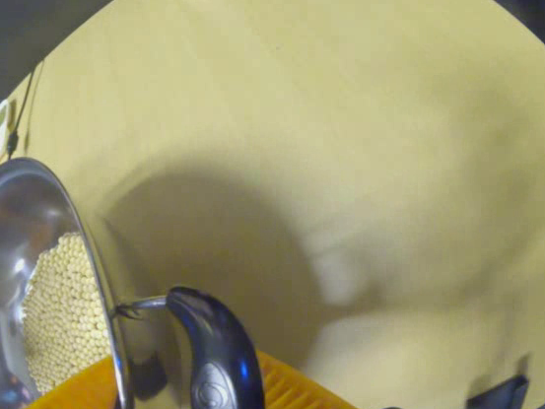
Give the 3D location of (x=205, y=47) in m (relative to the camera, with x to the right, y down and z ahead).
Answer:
(-0.062, -0.199, 0.309)

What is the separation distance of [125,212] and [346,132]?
8.99 inches

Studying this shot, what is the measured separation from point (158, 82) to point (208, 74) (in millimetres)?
67

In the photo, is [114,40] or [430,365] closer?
[430,365]

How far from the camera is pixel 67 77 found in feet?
1.304

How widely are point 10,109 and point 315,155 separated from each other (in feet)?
1.967

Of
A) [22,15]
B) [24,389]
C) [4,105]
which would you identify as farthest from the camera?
[4,105]

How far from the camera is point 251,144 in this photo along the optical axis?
268mm

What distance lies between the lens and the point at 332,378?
0.205 meters

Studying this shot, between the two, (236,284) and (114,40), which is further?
(114,40)

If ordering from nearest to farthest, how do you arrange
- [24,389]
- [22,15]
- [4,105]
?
[24,389] < [22,15] < [4,105]

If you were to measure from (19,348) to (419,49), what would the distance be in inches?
18.65

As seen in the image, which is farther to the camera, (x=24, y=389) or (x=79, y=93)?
(x=79, y=93)

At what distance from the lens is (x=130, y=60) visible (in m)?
0.347

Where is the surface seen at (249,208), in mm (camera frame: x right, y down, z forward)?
(-18, 4, 257)

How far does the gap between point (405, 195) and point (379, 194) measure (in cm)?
2.0

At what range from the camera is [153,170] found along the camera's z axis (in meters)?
0.298

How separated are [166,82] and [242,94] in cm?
10.3

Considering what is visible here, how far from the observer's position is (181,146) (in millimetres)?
291

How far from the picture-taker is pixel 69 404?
0.220 ft

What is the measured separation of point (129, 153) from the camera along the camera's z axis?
0.313m

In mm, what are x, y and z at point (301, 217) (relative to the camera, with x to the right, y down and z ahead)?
(22, 11, 242)

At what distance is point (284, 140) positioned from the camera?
0.259 metres
